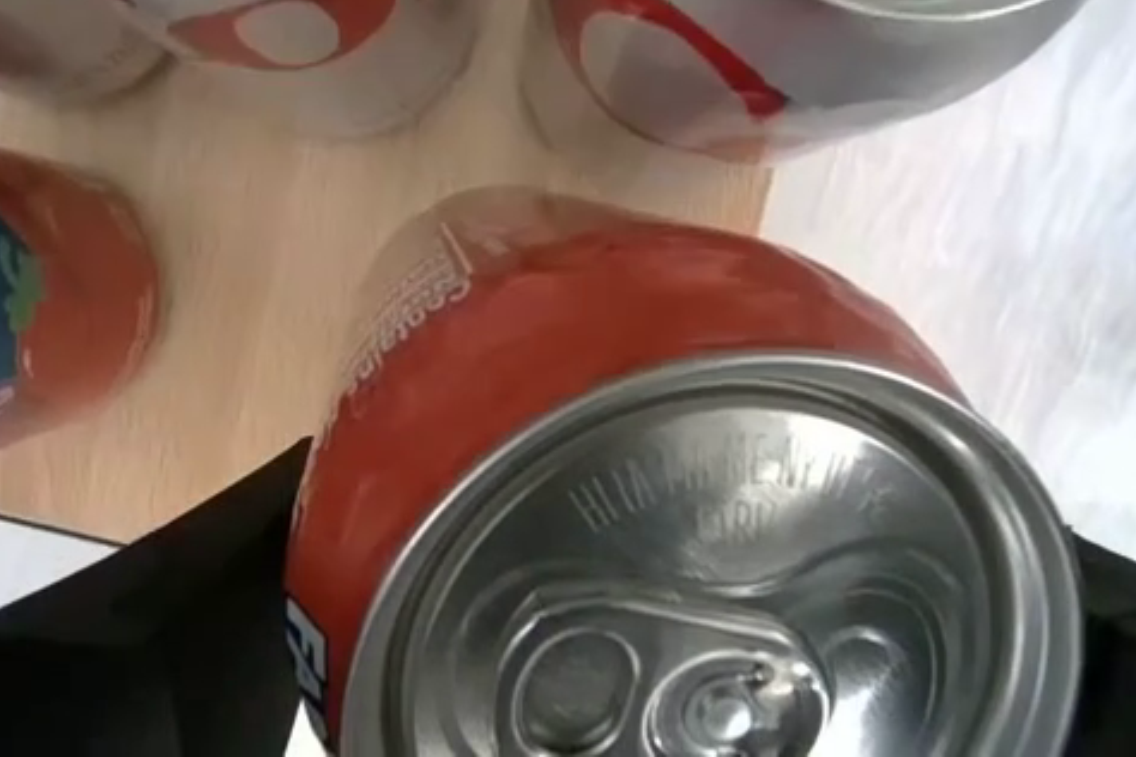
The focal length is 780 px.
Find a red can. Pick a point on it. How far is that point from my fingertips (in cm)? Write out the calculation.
Where the fingertips would meet: pixel (570, 469), depth ≈ 11.0 cm
Red can: pixel (684, 492), depth ≈ 6.4 cm
Ahead = object depth - fingertip depth = 6.4 - 11.0 = -4.6 cm
Right of the fingertips ≈ 0.5 cm
Down from the fingertips ≈ -0.6 cm
Distance = sqrt(ahead^2 + right^2 + down^2) = sqrt((-4.6)^2 + 0.5^2 + (-0.6)^2) = 4.7 cm
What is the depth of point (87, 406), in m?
0.17
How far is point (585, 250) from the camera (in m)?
0.08
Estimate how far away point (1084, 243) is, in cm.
24.1
